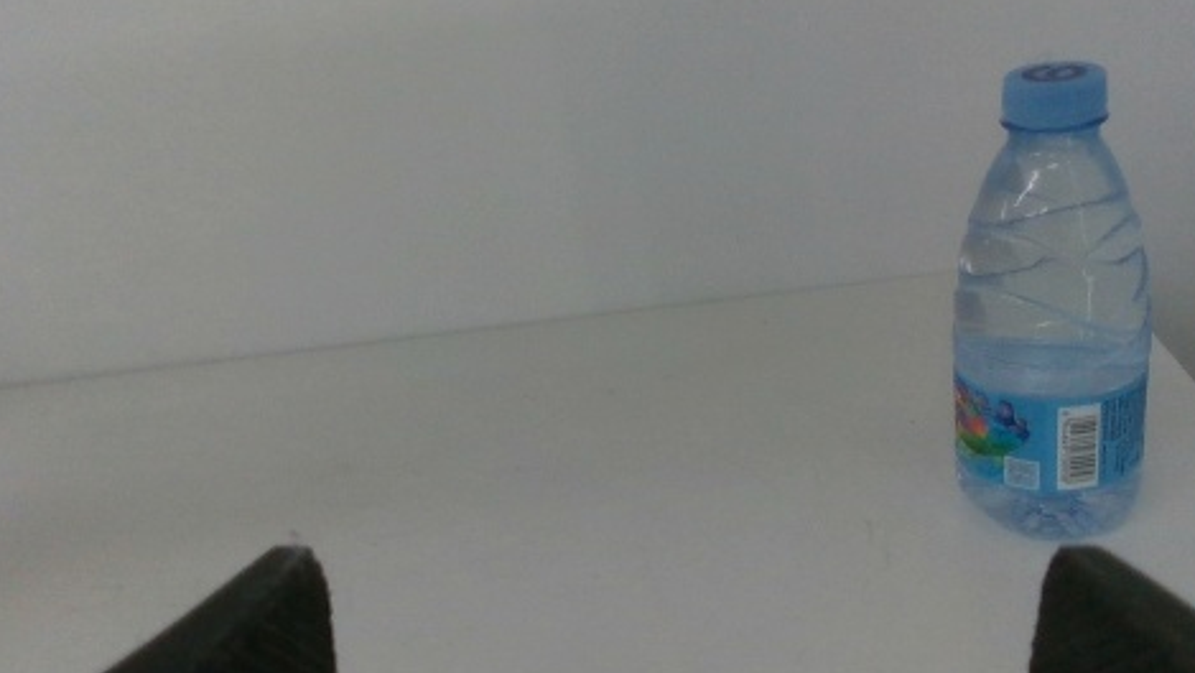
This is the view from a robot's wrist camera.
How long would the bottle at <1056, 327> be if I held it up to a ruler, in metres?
Looks like 0.164 m.
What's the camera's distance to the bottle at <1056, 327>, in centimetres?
Around 38.0 cm.
